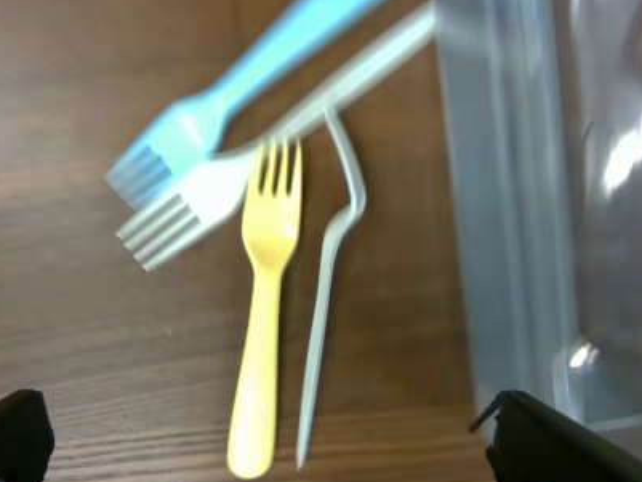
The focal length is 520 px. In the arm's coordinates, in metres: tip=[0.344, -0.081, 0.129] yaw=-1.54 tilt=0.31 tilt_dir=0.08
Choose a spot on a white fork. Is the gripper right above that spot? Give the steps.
White fork: at (197, 204)
Going straight down, the gripper lands at: (274, 261)
Gap right in the image ≈ -0.034 m
Gap up in the image ≈ 0.025 m
Image right, in the arm's axes = (cos(yaw), sin(yaw)) = (cos(-1.54), sin(-1.54)) = (0.031, -1.000)
Image up, in the arm's axes = (-sin(yaw), cos(yaw)) = (1.000, 0.031)
Move = gap right × image right + gap up × image up = -0.034 × (0.031, -1.000) + 0.025 × (1.000, 0.031) = (0.024, 0.035) m
Goal = tip + move = (0.344, -0.081) + (0.024, 0.035) = (0.368, -0.046) m
Length of the move = √(0.024² + 0.035²) = 0.042 m
Lined up (within 0.02 m)? 0.042 ≥ 0.02, so no
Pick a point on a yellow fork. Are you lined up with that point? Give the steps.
Yellow fork: at (271, 213)
Going straight down, the gripper lands at: (274, 261)
Gap right in the image ≈ -0.001 m
Gap up in the image ≈ 0.021 m
Image right, in the arm's axes = (cos(yaw), sin(yaw)) = (cos(-1.54), sin(-1.54)) = (0.031, -1.000)
Image up, in the arm's axes = (-sin(yaw), cos(yaw)) = (1.000, 0.031)
Move = gap right × image right + gap up × image up = -0.001 × (0.031, -1.000) + 0.021 × (1.000, 0.031) = (0.021, 0.002) m
Goal = tip + move = (0.344, -0.081) + (0.021, 0.002) = (0.365, -0.079) m
Length of the move = √(0.021² + 0.002²) = 0.021 m
Lined up (within 0.02 m)? 0.021 ≥ 0.02, so no
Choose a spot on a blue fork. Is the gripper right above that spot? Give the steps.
Blue fork: at (180, 141)
Going straight down, the gripper lands at: (274, 261)
Gap right in the image ≈ -0.042 m
Gap up in the image ≈ 0.052 m
Image right, in the arm's axes = (cos(yaw), sin(yaw)) = (cos(-1.54), sin(-1.54)) = (0.031, -1.000)
Image up, in the arm's axes = (-sin(yaw), cos(yaw)) = (1.000, 0.031)
Move = gap right × image right + gap up × image up = -0.042 × (0.031, -1.000) + 0.052 × (1.000, 0.031) = (0.051, 0.044) m
Goal = tip + move = (0.344, -0.081) + (0.051, 0.044) = (0.395, -0.037) m
Length of the move = √(0.051² + 0.044²) = 0.067 m
Lined up (within 0.02 m)? 0.067 ≥ 0.02, so no
